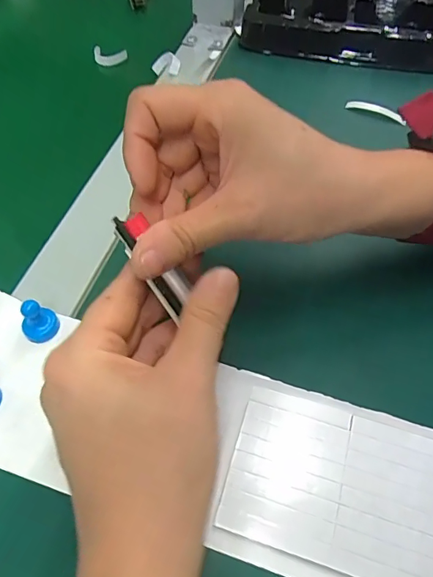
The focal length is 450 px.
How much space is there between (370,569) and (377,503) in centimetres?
2.5

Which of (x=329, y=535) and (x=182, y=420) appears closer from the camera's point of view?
(x=182, y=420)

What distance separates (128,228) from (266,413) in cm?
10.8

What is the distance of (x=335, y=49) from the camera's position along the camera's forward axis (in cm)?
38.8

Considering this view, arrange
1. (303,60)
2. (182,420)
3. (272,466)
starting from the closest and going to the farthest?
(182,420) < (272,466) < (303,60)

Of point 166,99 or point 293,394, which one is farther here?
point 293,394

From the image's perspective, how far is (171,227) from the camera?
18.6 centimetres

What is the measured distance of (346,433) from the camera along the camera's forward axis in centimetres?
21.0

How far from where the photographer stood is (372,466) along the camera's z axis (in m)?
0.202

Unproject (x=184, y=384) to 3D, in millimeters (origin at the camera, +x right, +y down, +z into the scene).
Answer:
(-11, 34, 160)

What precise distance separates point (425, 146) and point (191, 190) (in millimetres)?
114

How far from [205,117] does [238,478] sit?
6.15 inches

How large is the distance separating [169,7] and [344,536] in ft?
4.554

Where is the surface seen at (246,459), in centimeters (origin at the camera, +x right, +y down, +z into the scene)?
(1.3, 7.8, 20.5)

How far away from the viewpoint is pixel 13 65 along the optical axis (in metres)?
1.208

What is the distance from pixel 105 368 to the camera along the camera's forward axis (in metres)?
0.160

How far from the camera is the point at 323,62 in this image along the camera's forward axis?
394 millimetres

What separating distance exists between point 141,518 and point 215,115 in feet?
0.490

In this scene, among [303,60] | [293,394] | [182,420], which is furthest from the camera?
[303,60]

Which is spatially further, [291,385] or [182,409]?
[291,385]

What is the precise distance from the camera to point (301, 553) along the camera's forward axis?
18.6cm

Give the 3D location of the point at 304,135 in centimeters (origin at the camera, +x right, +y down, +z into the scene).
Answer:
(3.7, -6.5, 19.0)

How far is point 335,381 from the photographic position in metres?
0.232
